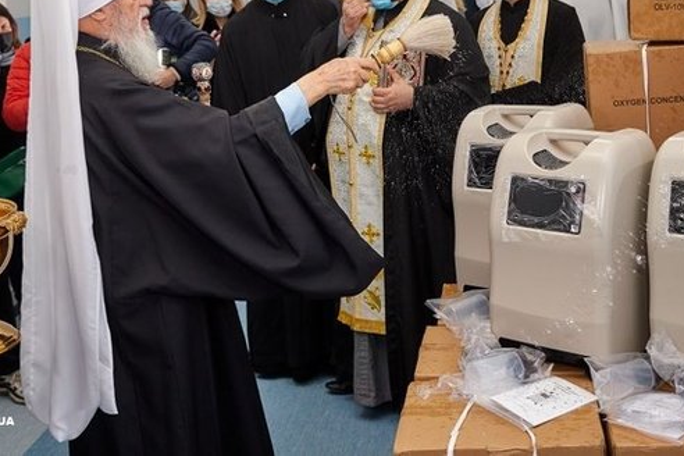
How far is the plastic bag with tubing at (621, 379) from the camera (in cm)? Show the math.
Opposite edges: (593, 387), (654, 370)
Physical span ≈ 10.2 cm
Span in pixels = √((654 - 593)² + (387 - 370)²) = 63 px
Focal length ≈ 1030 px
Depth = focal length · physical span / span in pixels = 1030 · 10.2 / 63 = 166.8 cm
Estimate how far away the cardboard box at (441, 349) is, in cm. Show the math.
Opposite edges: (437, 324), (437, 378)
Physical span ≈ 10.1 cm
Span in pixels = 378 - 324 = 54 px
Depth = focal length · physical span / span in pixels = 1030 · 10.1 / 54 = 192.6 cm
